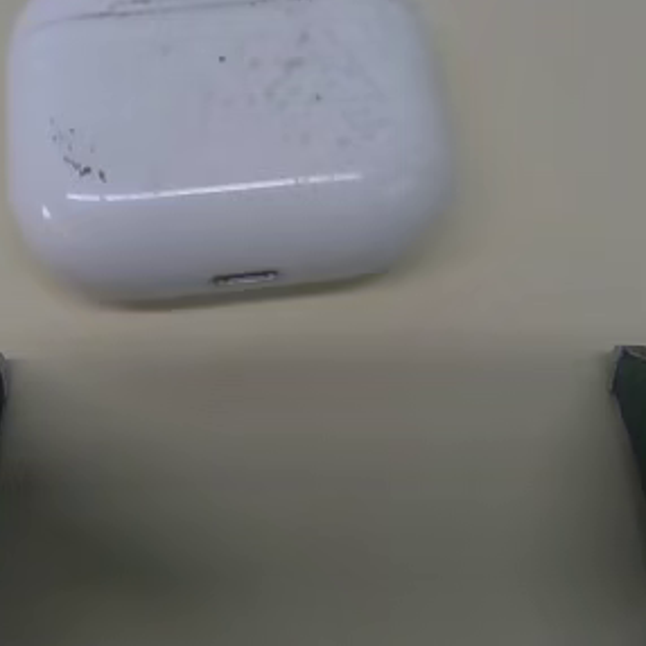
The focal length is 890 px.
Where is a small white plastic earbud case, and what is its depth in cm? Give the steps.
Position in the image: (227, 118)
Edge pixels: (9, 143), (439, 103)
Size in pixels = sqrt((439 - 9)**2 + (143 - 103)**2) = 432 px
Real size ~ 4.6 cm
Depth = focal length * real size / size in pixels = 890 * 4.6 / 432 = 9.5 cm
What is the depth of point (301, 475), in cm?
9.9
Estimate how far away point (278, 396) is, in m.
0.10
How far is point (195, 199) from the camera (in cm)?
8.9
